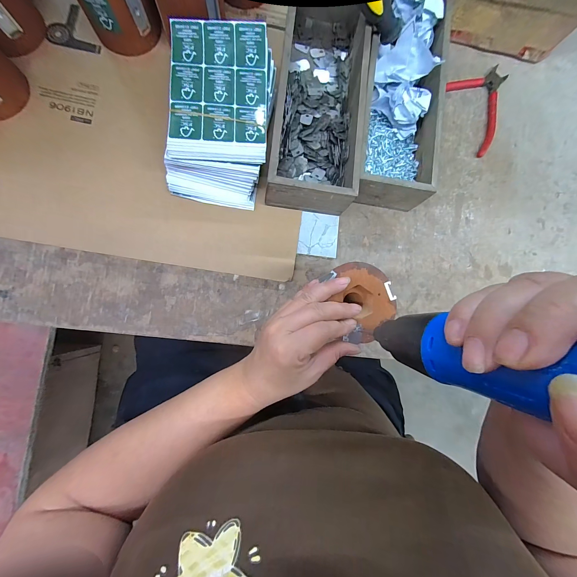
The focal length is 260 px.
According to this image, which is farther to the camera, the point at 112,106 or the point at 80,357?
the point at 80,357

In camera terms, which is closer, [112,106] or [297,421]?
[297,421]

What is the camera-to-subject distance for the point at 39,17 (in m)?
0.322

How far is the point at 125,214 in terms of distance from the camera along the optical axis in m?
0.321

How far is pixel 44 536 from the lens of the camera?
0.614 feet

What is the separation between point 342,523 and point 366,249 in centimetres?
29.5

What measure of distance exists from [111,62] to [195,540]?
1.647 feet

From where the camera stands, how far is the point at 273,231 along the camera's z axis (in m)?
0.341

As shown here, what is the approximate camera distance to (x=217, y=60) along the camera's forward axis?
0.948ft

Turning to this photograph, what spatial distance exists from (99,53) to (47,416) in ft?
2.841

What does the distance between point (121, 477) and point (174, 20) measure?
449 millimetres

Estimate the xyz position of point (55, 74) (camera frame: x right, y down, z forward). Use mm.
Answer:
(-293, -269, 326)

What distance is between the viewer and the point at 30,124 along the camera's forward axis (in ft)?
1.016

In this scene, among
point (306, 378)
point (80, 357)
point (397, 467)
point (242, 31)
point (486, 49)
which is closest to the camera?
point (397, 467)

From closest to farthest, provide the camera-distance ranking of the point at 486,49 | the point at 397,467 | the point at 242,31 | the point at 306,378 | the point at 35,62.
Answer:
1. the point at 397,467
2. the point at 306,378
3. the point at 242,31
4. the point at 35,62
5. the point at 486,49

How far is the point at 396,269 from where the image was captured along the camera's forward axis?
0.362 metres

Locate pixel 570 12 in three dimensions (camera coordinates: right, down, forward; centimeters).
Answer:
(37.6, -36.8, 34.6)

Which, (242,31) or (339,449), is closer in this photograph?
(339,449)

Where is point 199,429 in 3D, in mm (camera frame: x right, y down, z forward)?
(-77, 123, 226)

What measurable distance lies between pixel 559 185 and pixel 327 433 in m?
0.514

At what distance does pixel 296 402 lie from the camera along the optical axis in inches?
11.19

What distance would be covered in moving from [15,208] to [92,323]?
161 millimetres

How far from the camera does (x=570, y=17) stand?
352 mm
